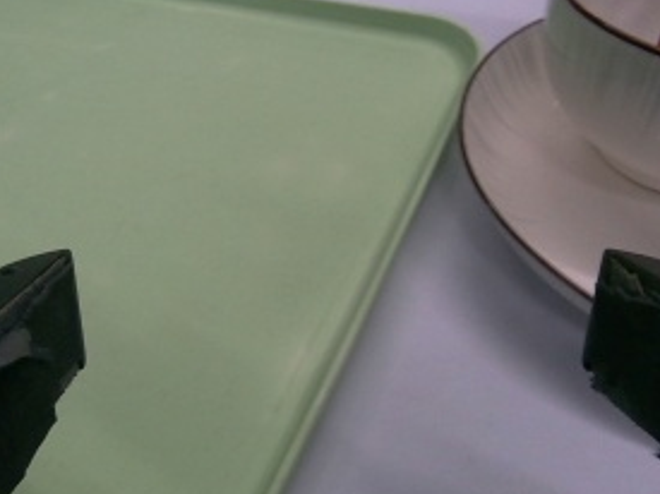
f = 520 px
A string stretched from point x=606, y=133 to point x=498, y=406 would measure 9.0cm.
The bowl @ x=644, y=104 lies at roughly 14.6cm from the camera.
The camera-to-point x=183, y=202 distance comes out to 21.0cm.
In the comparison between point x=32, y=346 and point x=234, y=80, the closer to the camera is point x=32, y=346.
